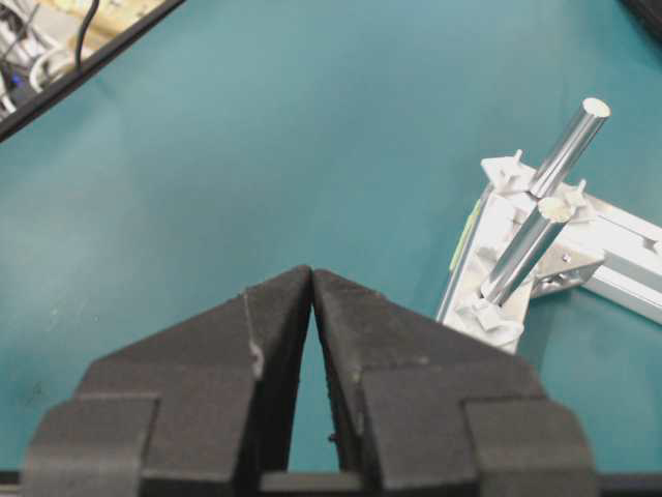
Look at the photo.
| pixel (29, 374) camera distance (m) | 0.241 |
| foreground pick, pixel (210, 364) vs pixel (600, 143) | pixel (210, 364) |
| distance from pixel (29, 374) to pixel (229, 83) (m) | 0.208 |
| far object pixel (262, 317) vs pixel (229, 83) | pixel (229, 83) |
